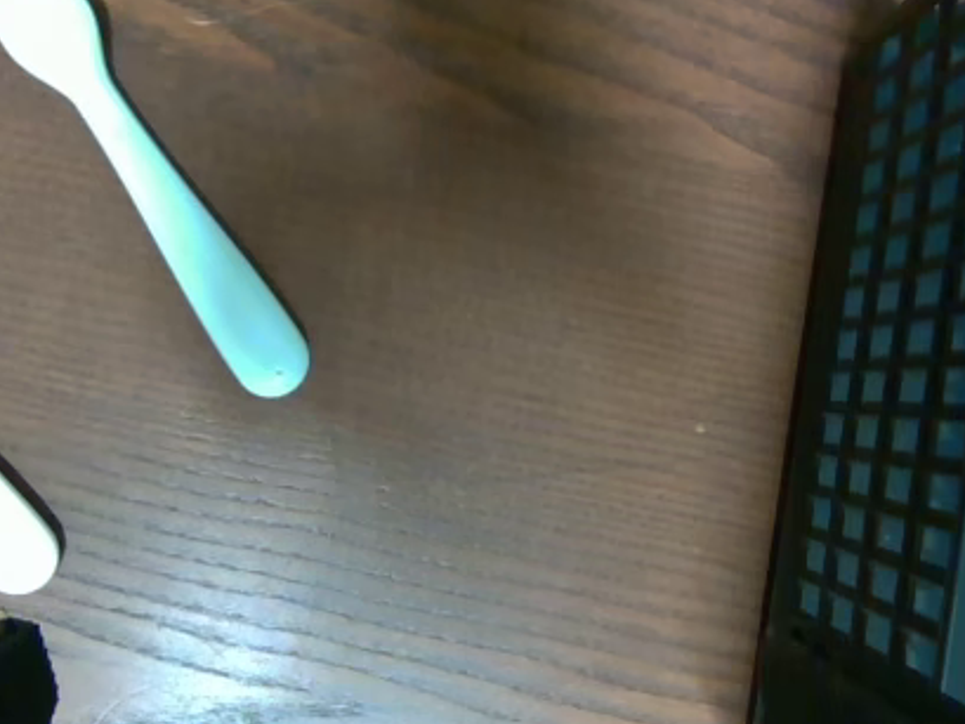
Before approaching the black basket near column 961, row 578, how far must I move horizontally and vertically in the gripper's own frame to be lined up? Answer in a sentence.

It's 11.9 cm to the right and 3.3 cm down.

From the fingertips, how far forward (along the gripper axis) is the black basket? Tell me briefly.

About 5.6 cm along the axis.

